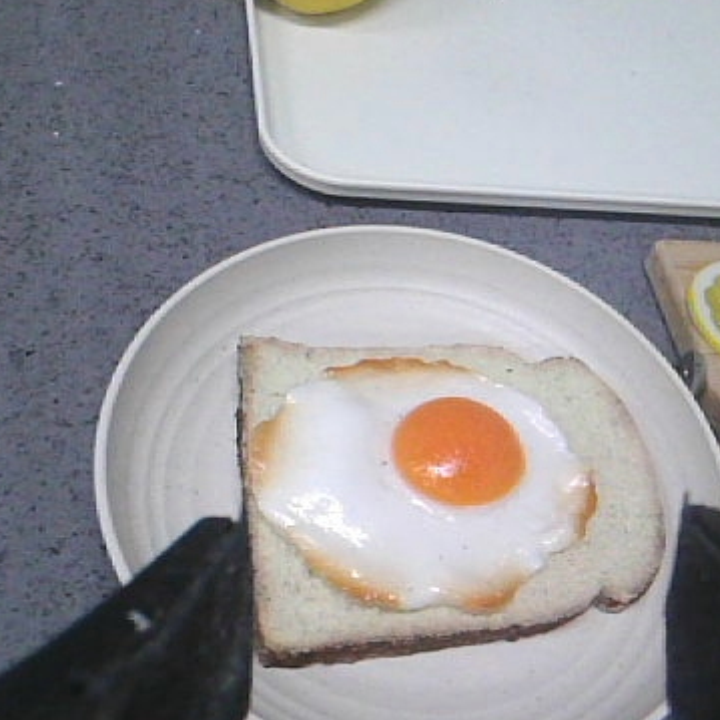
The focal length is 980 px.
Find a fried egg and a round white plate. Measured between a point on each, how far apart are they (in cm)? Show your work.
Fried egg: at (422, 480), depth ≈ 29.6 cm
Round white plate: at (498, 714), depth ≈ 27.9 cm
Gap in the image plane ≈ 6.7 cm
Depth gap = 29.6 - 27.9 = 1.7 cm
Total distance = √(gap in the image plane² + depth gap²) = √(6.7² + 1.7²) = 6.9 cm
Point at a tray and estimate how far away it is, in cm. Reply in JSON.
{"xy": [572, 59], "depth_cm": 52.0}
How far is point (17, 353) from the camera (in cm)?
32.2
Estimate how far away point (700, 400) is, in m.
0.37
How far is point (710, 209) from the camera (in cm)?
44.7
